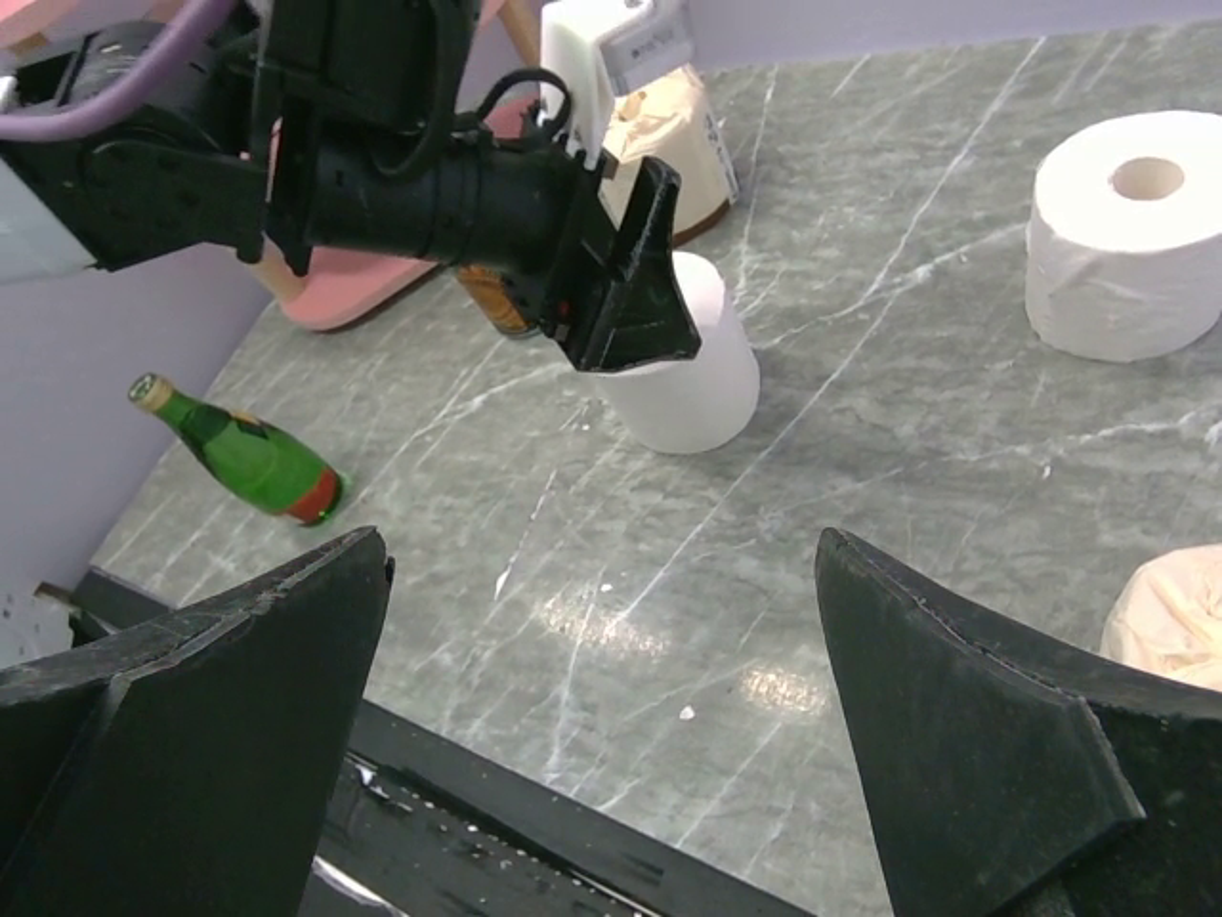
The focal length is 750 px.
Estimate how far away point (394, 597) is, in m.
0.598
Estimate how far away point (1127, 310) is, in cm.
43.1
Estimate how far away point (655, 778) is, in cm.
45.0
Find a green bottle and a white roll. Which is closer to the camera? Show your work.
Green bottle: pixel (273, 472), depth ≈ 61.4 cm
White roll: pixel (1127, 211), depth ≈ 40.8 cm
Comparison: 40.8 < 61.4
Closer: white roll
